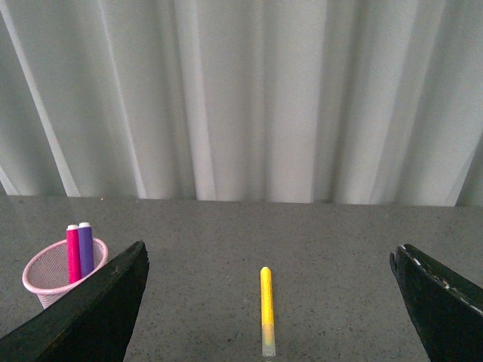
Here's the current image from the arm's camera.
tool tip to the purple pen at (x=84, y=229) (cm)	34.2
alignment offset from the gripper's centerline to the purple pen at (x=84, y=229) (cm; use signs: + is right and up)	[-20.4, -16.6]
